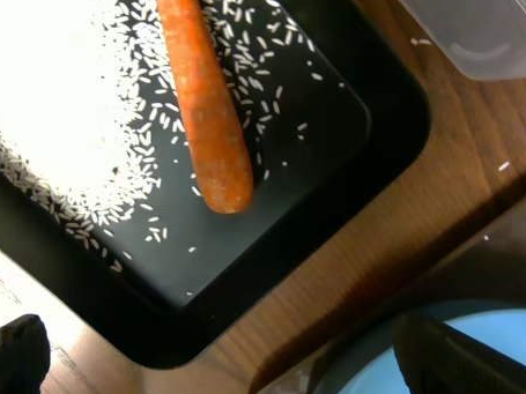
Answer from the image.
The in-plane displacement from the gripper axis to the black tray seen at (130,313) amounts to 4.9 cm to the left and 7.5 cm down.
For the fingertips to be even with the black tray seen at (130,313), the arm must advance 8.8 cm.
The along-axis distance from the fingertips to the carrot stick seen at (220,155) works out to 10.1 cm.
